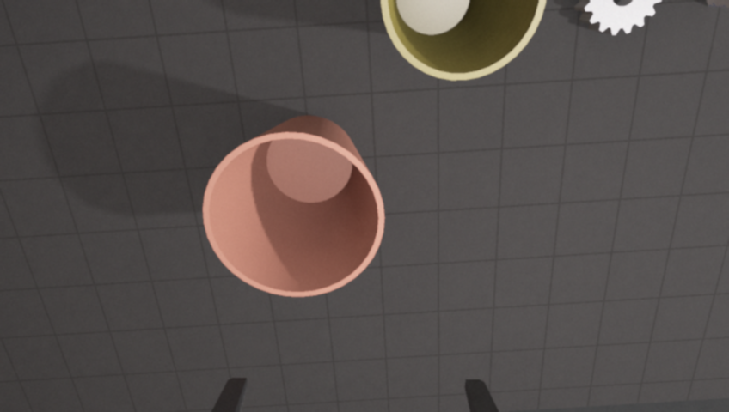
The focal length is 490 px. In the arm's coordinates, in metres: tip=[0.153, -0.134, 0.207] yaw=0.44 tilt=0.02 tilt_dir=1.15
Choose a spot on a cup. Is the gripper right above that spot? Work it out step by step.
Cup: at (295, 209)
Spot straight below the gripper: (355, 190)
Offset right in the picture ~ -0.040 m
Offset up in the picture ~ -0.020 m
Picture right, in the arm's axes = (cos(yaw), sin(yaw)) = (cos(0.44), sin(0.44)) = (0.905, 0.426)
Picture up, in the arm's axes = (-sin(yaw), cos(yaw)) = (-0.426, 0.905)
Move = offset right * picture right + offset up * picture up = -0.040 * (0.905, 0.426) + (-0.020) * (-0.426, 0.905) = (-0.028, -0.035) m
New position = tip + move = (0.153, -0.134) + (-0.028, -0.035) = (0.125, -0.169) m
Distance to move = sqrt((-0.028)**2 + (-0.035)**2) = 0.045 m
Lined up (within 0.02 m)? 0.045 >= 0.02, so no
